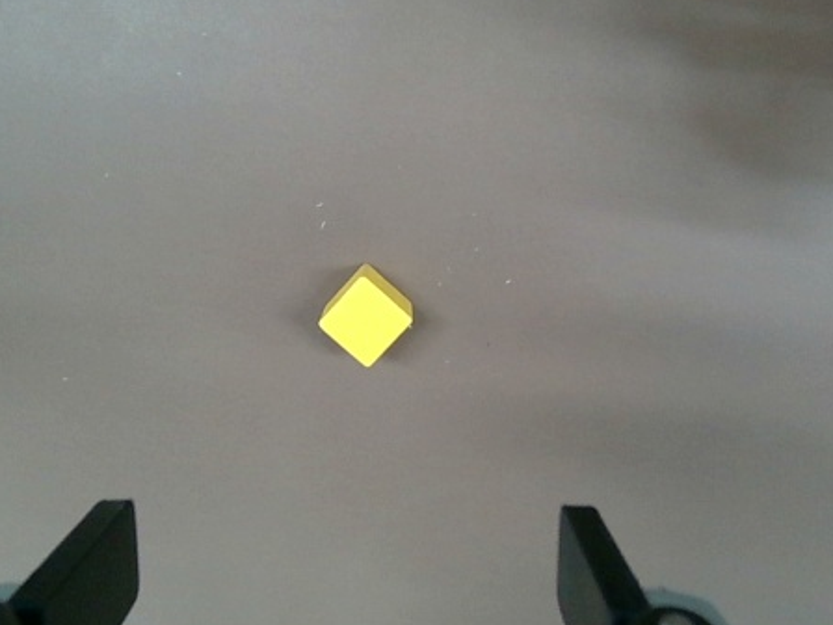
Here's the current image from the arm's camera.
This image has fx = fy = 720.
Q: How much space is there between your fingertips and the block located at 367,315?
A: Approx. 347 millimetres.
